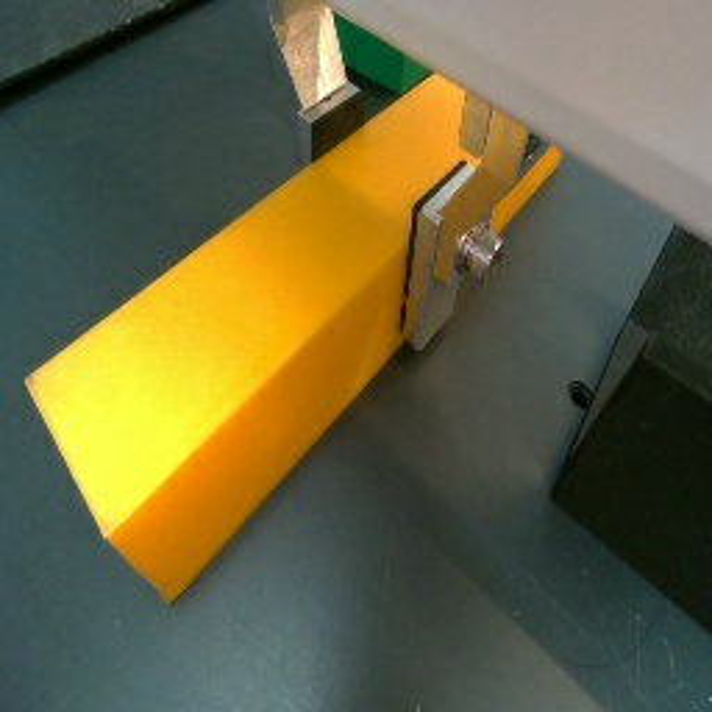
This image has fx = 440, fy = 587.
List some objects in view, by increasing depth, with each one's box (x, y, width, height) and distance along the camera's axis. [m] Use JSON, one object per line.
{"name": "black block", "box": [553, 231, 159, 398], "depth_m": 0.096}
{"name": "green block", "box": [337, 17, 91, 78], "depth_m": 0.224}

